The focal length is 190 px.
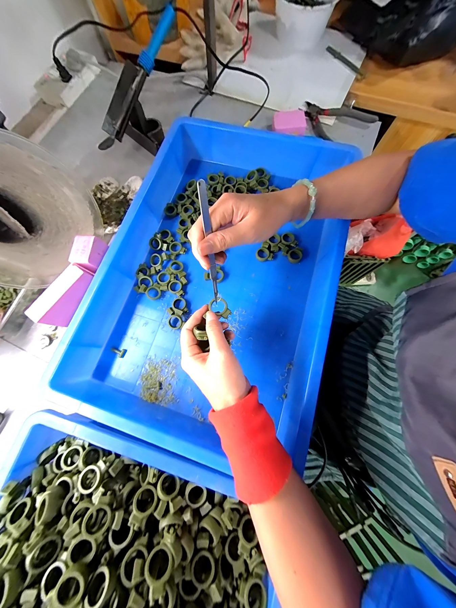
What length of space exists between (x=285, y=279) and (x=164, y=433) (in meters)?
0.316

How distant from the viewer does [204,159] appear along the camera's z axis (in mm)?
455

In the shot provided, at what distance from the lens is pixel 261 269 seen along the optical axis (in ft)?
1.235

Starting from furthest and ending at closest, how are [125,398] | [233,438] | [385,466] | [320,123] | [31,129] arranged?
[31,129] → [320,123] → [125,398] → [385,466] → [233,438]

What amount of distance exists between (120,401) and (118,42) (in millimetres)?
1013

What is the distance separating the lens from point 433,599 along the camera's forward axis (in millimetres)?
157

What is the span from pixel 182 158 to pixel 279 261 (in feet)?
1.075

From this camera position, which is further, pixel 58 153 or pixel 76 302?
pixel 58 153

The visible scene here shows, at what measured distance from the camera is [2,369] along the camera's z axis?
0.364m

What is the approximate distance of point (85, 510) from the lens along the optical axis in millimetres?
222

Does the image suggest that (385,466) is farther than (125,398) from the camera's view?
No

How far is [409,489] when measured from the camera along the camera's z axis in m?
0.214

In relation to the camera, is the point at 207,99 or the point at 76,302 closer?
the point at 76,302

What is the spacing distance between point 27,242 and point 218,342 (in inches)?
17.50

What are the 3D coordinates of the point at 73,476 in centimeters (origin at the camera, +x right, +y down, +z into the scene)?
(-20.2, 22.6, 25.1)

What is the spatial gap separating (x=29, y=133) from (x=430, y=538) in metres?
1.072

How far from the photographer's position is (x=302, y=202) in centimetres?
24.1

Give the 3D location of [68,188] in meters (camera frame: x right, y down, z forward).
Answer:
(-0.289, -0.209, 0.349)

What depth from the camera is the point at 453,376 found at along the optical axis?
0.590ft

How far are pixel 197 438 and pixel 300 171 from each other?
1.739 feet

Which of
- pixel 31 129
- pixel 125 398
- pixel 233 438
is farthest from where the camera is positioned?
pixel 31 129

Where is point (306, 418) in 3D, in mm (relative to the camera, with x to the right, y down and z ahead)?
(103, 150, 250)

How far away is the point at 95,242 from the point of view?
350 mm
